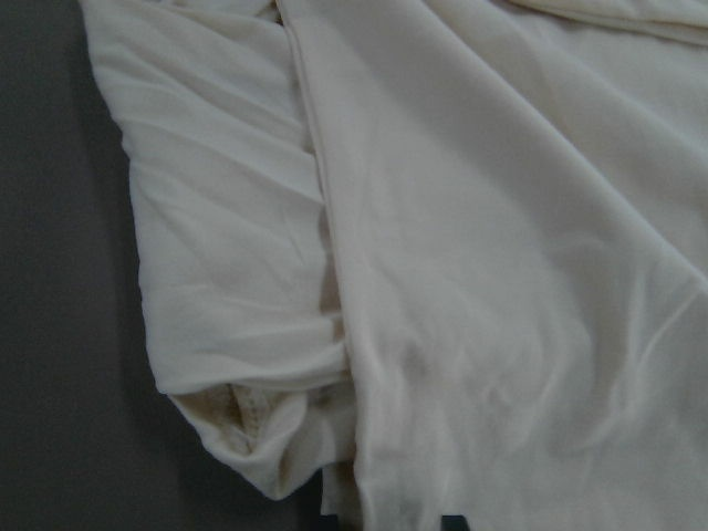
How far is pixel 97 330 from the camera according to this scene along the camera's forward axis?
15.6 centimetres

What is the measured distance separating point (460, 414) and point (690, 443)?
0.088m

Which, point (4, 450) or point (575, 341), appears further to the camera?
point (575, 341)

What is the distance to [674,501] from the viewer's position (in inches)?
6.92

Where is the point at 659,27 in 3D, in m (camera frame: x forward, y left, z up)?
(0.208, -0.124, 0.098)

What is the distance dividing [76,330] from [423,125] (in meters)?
0.130

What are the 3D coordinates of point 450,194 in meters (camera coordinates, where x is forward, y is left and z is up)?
(0.177, -0.033, 0.026)

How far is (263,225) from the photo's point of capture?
0.154 metres

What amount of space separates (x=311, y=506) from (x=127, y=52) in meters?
0.150

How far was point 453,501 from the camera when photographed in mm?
157

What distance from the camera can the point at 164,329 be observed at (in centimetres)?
14.1

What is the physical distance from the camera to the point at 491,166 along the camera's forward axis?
0.591 feet

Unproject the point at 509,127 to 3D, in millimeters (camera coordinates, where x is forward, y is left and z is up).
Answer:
(179, -54, 49)

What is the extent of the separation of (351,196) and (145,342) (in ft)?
0.257

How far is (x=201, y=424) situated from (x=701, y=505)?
0.559 feet

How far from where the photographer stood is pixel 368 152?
173 millimetres

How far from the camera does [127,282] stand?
160 mm

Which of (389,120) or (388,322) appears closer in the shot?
(388,322)

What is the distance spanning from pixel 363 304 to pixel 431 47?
0.096m

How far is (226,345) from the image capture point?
0.142 metres
